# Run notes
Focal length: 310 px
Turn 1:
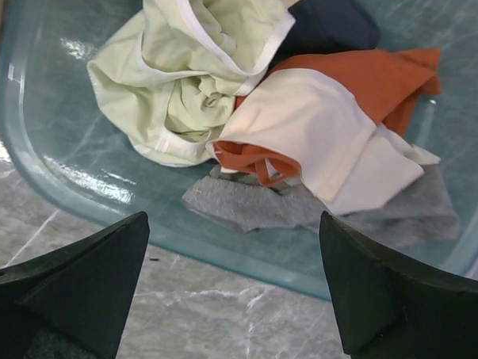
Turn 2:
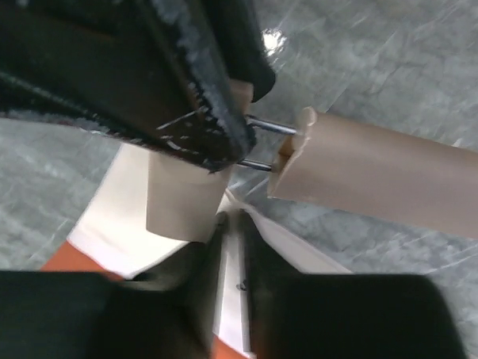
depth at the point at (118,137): 2.3 in.
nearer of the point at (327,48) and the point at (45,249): The point at (327,48).
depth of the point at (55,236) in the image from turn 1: 12.5 in.
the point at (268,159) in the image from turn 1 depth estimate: 8.0 in.
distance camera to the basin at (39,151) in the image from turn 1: 11.9 in.
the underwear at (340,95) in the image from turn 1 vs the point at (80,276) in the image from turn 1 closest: The point at (80,276) in the image from turn 1.
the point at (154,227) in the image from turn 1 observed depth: 12.5 in.
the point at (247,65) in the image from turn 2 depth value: 2.4 in.
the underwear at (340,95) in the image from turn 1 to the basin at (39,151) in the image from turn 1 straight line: 11.0 in.
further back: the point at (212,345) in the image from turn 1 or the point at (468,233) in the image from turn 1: The point at (212,345) in the image from turn 1.
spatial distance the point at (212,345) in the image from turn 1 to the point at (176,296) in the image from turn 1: 2.8 in.
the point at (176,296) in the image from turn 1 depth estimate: 13.1 in.
